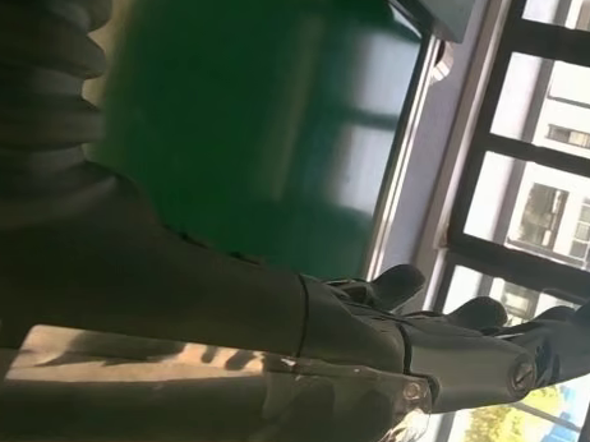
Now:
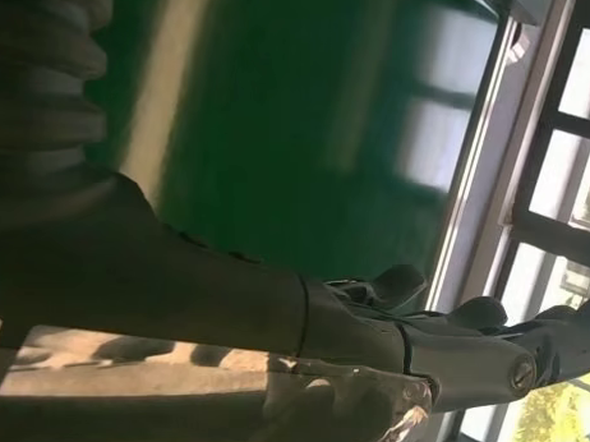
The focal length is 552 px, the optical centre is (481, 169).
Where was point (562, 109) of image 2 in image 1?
[494, 131]
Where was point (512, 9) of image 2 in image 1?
[435, 28]
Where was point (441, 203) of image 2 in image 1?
[365, 227]
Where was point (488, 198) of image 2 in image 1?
[422, 222]
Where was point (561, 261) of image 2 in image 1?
[498, 282]
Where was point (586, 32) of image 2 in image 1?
[515, 56]
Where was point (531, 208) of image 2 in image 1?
[467, 231]
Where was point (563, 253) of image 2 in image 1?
[501, 275]
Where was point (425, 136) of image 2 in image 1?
[353, 160]
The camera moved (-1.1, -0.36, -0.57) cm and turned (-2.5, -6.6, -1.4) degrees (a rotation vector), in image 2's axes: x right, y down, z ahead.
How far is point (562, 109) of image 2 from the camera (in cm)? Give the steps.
In image 1: (494, 131)
Lens distortion: small
Corrected for the turn = (494, 131) rotated by (2.5, 6.6, 1.4) degrees = (560, 107)
Shift in x = 560 − 562 = -2 px, too small to triangulate
Estimated depth ≈ 290.4 cm
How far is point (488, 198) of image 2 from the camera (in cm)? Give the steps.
In image 1: (422, 222)
Lens distortion: small
Corrected for the turn = (422, 222) rotated by (2.5, 6.6, 1.4) degrees = (485, 197)
Shift in x = 485 − 488 = -3 px, too small to triangulate
Estimated depth ≈ 267.7 cm
